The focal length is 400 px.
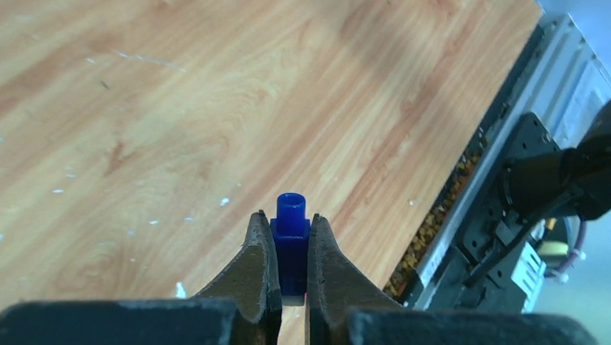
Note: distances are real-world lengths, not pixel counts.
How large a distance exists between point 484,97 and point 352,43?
169 mm

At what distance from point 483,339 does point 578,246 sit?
0.49 metres

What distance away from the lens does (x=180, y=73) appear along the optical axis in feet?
0.88

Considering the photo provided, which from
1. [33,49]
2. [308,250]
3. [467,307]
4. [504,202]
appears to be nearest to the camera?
[308,250]

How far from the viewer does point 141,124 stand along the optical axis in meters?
0.25

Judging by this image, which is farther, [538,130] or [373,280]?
[538,130]

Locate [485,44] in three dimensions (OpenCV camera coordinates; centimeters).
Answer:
(19.8, -14.2, 44.6)

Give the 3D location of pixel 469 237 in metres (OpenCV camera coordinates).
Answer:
(0.148, 0.059, 0.363)

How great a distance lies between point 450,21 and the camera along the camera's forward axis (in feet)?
1.39

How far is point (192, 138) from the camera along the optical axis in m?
0.26

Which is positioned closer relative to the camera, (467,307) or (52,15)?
(52,15)

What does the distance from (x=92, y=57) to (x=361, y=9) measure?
0.23 meters

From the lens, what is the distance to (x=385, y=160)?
0.34 metres

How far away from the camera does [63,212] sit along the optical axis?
0.22 meters

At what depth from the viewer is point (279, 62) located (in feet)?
1.02

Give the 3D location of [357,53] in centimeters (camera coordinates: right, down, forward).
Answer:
(4.5, -10.4, 35.1)

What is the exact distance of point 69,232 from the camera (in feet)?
0.72

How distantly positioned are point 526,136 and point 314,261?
41.4cm

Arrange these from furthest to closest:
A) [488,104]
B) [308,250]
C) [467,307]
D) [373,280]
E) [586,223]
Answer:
[586,223] > [488,104] > [467,307] > [373,280] > [308,250]

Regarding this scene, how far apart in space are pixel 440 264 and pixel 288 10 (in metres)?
0.25

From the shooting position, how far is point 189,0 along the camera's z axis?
0.28 m

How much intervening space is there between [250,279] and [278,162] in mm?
207

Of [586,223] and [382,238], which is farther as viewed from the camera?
[586,223]
